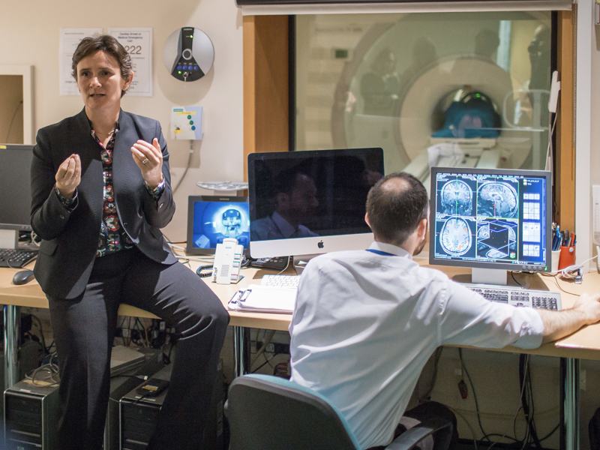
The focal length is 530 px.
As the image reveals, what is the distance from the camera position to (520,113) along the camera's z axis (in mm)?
2391

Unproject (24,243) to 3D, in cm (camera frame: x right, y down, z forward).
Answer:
(-123, 8, 238)

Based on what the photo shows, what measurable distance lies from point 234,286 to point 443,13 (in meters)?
1.57

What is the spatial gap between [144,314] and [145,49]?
4.45 ft

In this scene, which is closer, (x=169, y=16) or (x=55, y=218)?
(x=55, y=218)

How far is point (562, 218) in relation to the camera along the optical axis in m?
2.13

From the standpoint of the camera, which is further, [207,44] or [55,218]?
[207,44]

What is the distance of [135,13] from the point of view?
8.25 feet

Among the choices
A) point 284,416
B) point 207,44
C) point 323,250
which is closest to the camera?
point 284,416

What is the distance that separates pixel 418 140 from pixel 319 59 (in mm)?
625

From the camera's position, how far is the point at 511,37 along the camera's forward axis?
2373mm

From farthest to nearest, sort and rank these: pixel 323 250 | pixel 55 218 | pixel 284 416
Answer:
pixel 323 250, pixel 55 218, pixel 284 416

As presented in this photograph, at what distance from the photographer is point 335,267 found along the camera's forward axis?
4.00 feet

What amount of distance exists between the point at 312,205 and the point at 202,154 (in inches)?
29.9

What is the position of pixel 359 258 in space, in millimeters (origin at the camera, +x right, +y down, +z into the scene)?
(136, 76, 1213)

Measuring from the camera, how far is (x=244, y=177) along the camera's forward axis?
2469mm

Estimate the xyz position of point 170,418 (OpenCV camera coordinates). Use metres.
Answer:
(-0.41, 0.61, 1.69)

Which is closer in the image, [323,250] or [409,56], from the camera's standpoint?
[323,250]

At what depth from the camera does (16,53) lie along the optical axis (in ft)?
8.63

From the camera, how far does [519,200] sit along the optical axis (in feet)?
5.96

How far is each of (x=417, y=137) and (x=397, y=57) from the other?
39cm

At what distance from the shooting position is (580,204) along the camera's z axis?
209cm

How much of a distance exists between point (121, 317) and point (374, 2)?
1890mm
